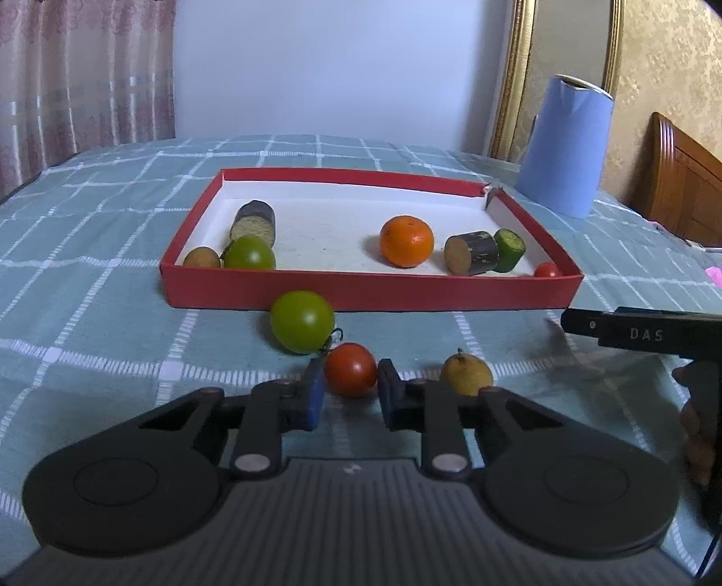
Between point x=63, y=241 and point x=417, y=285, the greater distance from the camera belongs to point x=63, y=241.
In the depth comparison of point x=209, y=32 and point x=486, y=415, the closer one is point x=486, y=415.
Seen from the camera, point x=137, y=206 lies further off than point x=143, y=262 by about 8.0 centimetres.
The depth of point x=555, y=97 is 40.0 centimetres.
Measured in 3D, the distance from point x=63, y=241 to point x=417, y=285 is 33.5 centimetres.
